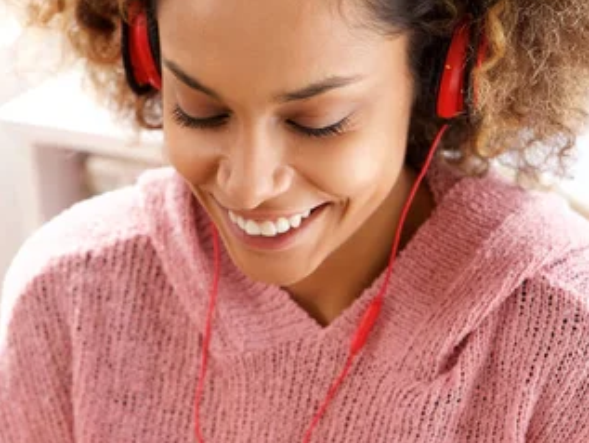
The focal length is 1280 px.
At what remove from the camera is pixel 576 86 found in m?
1.04

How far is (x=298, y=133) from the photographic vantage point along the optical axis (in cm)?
93

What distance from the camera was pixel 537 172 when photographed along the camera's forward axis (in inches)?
44.2

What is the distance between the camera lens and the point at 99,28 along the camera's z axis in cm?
115

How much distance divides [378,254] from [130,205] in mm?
242

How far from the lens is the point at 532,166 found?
44.1 inches

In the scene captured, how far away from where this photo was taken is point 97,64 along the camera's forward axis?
119cm

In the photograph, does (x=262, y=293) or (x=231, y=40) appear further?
(x=262, y=293)

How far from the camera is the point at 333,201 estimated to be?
0.98 m

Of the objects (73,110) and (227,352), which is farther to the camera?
(73,110)

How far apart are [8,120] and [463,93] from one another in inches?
25.6

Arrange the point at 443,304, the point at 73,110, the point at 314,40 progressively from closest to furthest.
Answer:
the point at 314,40, the point at 443,304, the point at 73,110

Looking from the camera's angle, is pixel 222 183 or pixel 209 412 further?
pixel 209 412

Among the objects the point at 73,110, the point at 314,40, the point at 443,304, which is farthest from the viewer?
the point at 73,110

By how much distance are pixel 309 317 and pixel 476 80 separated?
10.6 inches

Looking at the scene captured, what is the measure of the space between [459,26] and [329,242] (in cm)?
19

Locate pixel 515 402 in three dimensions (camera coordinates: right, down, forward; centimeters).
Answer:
(18, 15, 104)

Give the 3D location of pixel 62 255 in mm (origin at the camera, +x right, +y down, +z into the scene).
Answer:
(-215, 32, 1181)

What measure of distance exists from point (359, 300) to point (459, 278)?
0.31 feet

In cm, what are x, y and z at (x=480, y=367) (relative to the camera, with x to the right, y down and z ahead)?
(15, 12, 106)

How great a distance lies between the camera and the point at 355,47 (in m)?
0.90

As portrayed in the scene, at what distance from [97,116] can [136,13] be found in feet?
1.46

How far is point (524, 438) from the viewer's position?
106cm
